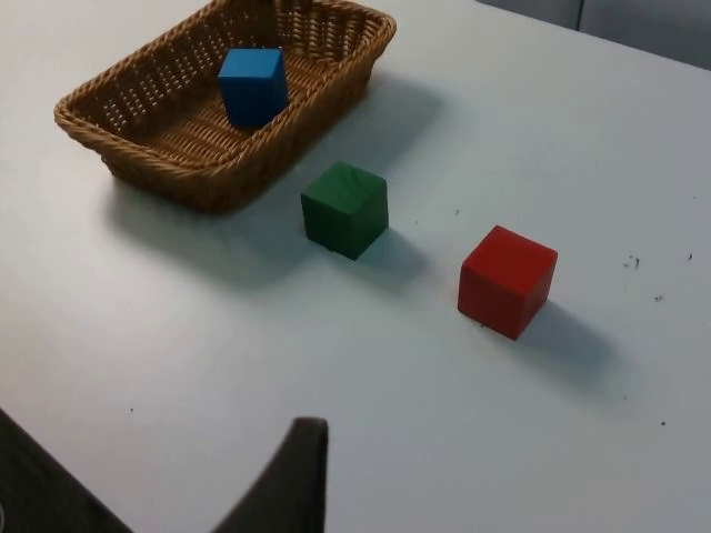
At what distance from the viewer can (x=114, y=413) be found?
0.463 metres

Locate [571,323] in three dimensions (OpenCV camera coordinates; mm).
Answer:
(159, 28, 497)

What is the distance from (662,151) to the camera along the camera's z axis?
623 mm

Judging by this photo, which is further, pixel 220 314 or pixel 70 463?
pixel 220 314

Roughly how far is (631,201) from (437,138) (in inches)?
7.31

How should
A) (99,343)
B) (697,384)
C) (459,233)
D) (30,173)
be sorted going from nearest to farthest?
(697,384) → (99,343) → (459,233) → (30,173)

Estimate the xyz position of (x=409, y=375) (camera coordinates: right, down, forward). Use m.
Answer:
(0.038, 0.063, 0.472)

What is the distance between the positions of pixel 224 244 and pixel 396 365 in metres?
0.187

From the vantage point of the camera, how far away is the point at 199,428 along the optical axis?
1.483ft

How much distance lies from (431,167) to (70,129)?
313 millimetres

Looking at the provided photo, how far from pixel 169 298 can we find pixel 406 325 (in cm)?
18.6

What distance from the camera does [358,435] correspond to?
442 millimetres

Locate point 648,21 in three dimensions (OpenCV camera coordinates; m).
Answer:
(0.336, -0.303, 0.782)

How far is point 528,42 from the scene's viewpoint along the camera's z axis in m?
0.762

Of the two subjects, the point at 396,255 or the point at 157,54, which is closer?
the point at 396,255

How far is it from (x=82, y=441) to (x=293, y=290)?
0.183 meters

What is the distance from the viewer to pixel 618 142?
2.084 feet

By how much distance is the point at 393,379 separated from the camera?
1.544 ft

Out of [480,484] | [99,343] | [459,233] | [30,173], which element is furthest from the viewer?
[30,173]

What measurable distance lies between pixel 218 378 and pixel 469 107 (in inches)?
15.10

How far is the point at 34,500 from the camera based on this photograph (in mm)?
1164

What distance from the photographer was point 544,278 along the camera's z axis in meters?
0.469

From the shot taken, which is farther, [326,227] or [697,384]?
[326,227]
